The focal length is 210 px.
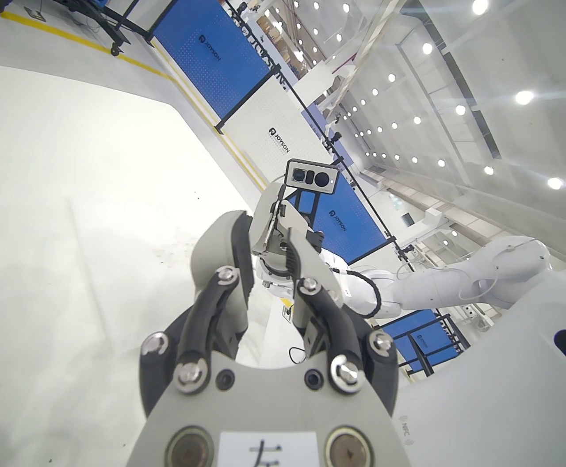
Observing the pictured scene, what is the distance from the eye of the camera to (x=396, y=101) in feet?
16.188

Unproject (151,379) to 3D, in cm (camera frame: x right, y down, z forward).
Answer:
(-3.7, 4.4, 6.1)

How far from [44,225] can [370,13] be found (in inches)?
222.12

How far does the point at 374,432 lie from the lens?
0.162 ft

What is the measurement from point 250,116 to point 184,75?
3.537 feet

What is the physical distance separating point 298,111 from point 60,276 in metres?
3.077

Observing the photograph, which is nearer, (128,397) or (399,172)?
(128,397)

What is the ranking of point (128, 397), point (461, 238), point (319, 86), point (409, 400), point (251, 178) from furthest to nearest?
point (461, 238) > point (319, 86) > point (251, 178) > point (409, 400) > point (128, 397)

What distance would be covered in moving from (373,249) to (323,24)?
546.3cm

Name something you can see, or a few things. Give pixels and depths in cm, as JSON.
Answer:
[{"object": "key", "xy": [273, 218], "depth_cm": 16.5}]

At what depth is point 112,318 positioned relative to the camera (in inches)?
8.82

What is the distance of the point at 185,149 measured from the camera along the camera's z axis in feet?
1.799

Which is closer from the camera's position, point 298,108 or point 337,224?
point 298,108

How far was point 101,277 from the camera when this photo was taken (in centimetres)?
23.4

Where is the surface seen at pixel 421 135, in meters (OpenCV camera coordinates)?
(3.595, -2.432, 4.999)

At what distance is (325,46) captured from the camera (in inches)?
197.21

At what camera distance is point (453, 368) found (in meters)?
0.299

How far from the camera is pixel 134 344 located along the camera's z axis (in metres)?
0.229
